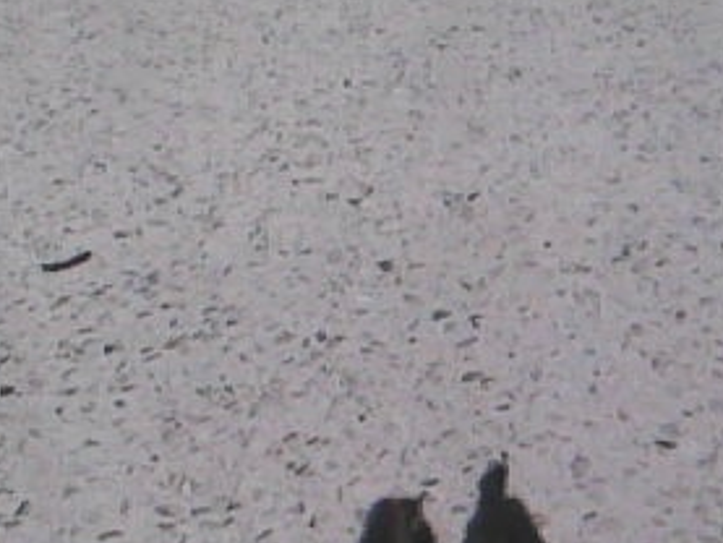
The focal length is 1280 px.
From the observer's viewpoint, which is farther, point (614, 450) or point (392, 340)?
point (392, 340)

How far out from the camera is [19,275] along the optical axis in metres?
0.241

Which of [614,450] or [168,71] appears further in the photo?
[168,71]

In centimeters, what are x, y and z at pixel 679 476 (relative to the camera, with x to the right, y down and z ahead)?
(4.5, 2.9, 17.9)

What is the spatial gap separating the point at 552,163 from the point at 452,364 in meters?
0.061

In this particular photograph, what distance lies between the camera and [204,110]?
0.931ft

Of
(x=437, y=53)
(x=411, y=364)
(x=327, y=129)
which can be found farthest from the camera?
(x=437, y=53)

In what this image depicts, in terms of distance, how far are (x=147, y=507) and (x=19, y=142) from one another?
120 millimetres

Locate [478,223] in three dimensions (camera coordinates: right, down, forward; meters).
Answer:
(0.022, -0.009, 0.236)

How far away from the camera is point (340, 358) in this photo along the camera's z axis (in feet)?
0.688

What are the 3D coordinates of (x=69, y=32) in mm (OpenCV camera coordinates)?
(-72, -60, 325)

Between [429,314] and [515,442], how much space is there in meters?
0.034

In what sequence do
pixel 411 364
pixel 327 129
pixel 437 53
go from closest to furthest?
pixel 411 364 → pixel 327 129 → pixel 437 53

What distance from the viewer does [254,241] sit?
240mm

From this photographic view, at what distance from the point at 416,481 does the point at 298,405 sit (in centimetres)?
2.6

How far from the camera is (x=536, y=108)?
266 mm

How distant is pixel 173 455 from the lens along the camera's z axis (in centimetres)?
19.7

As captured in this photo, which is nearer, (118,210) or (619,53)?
(118,210)

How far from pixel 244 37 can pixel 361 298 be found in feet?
0.368

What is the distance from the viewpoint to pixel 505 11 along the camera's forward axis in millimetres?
306

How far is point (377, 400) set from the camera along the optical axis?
201 millimetres

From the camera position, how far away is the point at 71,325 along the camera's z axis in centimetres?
22.7

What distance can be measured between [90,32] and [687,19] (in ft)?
0.479
